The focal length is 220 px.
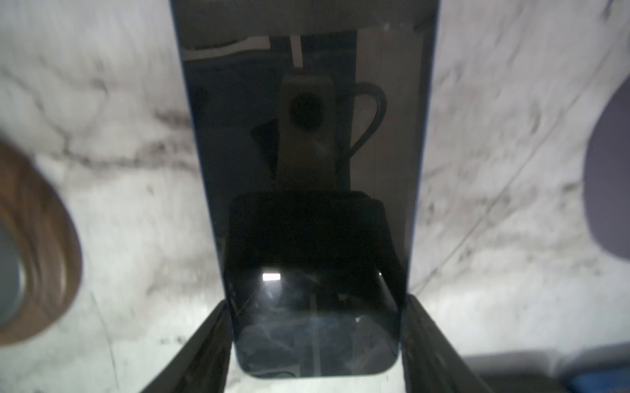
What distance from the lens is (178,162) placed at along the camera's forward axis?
7.4cm

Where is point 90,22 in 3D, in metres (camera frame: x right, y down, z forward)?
(-0.061, -0.044, 0.062)

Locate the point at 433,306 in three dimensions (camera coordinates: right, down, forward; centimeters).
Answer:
(5.4, 4.7, 9.2)

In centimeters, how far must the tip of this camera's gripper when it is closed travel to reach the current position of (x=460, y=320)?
6.8

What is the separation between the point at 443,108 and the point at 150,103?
9.2 centimetres

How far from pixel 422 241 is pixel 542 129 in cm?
5.1

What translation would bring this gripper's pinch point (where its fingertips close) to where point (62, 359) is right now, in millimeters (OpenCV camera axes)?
(-107, 21, 4)

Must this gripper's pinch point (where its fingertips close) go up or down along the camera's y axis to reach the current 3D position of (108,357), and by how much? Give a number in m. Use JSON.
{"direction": "down", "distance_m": 0.020}

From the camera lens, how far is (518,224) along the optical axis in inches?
3.23

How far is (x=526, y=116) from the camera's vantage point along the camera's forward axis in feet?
0.233

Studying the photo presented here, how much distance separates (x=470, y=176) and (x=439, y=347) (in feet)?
0.170

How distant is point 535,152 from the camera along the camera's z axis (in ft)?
0.244

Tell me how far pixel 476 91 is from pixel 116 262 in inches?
5.43

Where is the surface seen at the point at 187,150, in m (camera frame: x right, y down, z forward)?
(-0.039, -0.012, 0.072)

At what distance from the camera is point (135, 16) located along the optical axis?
0.202ft

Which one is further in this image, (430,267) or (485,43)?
(430,267)

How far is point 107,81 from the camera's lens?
0.217 ft

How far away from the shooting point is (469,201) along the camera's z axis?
79 mm

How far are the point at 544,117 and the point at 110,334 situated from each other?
0.595 ft

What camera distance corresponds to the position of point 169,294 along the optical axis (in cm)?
8.9

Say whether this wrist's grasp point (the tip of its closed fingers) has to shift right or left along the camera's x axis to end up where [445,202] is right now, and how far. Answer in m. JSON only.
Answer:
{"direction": "right", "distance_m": 0.051}

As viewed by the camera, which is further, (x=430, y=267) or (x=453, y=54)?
(x=430, y=267)

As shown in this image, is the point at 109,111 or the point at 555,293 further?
the point at 555,293

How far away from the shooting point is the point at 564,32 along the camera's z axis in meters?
0.065

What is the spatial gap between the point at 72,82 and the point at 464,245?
14.2 centimetres
